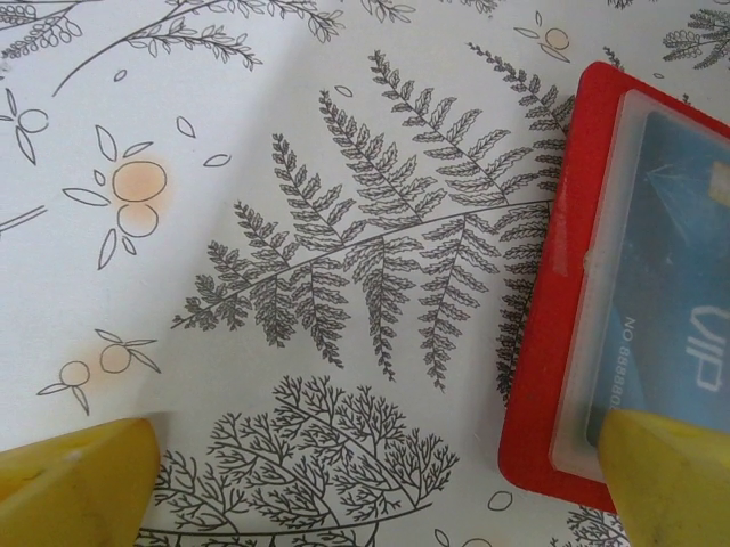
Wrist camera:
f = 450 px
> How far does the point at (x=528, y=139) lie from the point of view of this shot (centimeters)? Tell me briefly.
Along the camera's viewing axis, the point at (x=528, y=139) is 12.5 cm out.
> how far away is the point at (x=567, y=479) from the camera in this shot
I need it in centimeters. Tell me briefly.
The camera sees the point at (x=567, y=479) at a depth of 9.6 cm.
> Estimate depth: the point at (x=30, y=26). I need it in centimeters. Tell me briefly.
The point at (x=30, y=26) sits 11.4 cm from the camera.
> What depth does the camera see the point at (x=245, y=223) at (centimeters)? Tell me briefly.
In this image, the depth of the point at (x=245, y=223) is roughly 11.1 cm.
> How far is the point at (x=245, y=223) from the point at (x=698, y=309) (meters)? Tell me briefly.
The distance of the point at (x=245, y=223) from the point at (x=698, y=309) is about 0.114 m.
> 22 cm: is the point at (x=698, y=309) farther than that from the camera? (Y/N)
N
